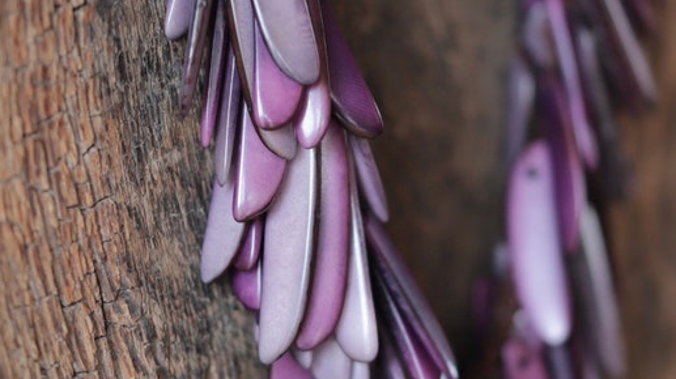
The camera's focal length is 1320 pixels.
What's the purple gradient bead at [287, 256]'s width?
0.8 centimeters, roughly.
What is the distance between the camera and the purple gradient bead at [287, 256]?
About 21.5 centimeters.
